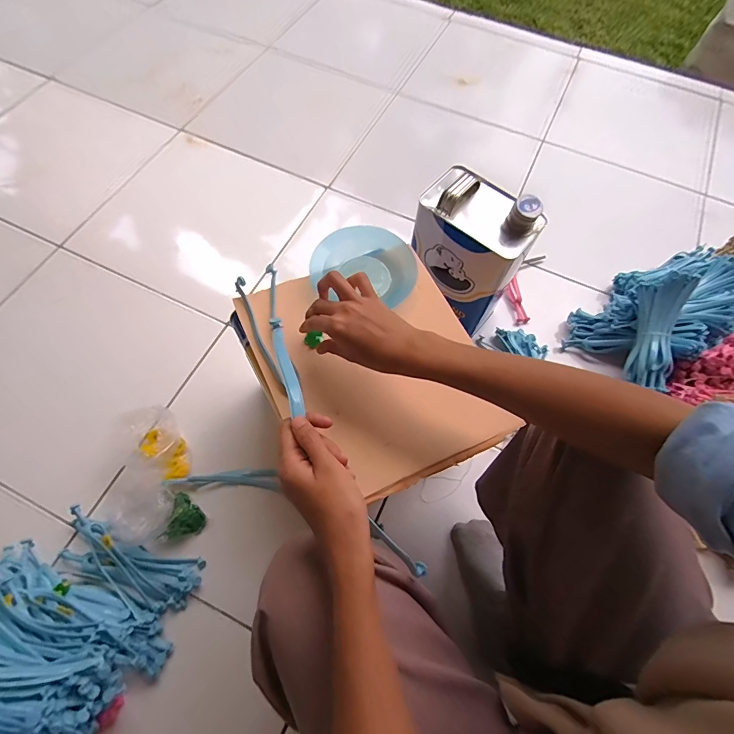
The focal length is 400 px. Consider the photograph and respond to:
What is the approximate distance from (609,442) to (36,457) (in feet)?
2.612

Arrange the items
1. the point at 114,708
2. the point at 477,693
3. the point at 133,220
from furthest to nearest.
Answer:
the point at 133,220, the point at 114,708, the point at 477,693

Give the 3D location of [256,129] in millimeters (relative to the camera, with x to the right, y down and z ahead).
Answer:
(-287, -616, 1044)

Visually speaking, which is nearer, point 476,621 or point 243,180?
point 476,621

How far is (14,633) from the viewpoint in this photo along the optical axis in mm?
455

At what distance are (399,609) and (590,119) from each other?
1398mm

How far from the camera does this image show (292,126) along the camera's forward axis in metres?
1.043

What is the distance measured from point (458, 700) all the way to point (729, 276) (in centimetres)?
80.7

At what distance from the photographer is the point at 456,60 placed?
1.258 m

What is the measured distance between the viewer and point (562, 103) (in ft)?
3.869

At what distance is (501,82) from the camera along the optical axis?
4.000ft

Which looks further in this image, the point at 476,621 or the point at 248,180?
the point at 248,180

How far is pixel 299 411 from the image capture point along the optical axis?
337 mm

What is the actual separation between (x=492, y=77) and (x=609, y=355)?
1011 mm

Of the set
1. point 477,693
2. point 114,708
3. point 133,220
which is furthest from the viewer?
point 133,220

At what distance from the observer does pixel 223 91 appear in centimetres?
100.4

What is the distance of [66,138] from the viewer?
0.935 meters

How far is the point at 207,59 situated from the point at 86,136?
0.428 meters

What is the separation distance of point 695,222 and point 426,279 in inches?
32.71

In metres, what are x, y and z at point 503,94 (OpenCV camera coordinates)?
(0.422, -0.840, 1.244)

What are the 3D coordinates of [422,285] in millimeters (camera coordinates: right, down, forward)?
(69, -101, 501)

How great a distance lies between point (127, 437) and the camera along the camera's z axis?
1.952 feet

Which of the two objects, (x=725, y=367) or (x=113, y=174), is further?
(x=113, y=174)
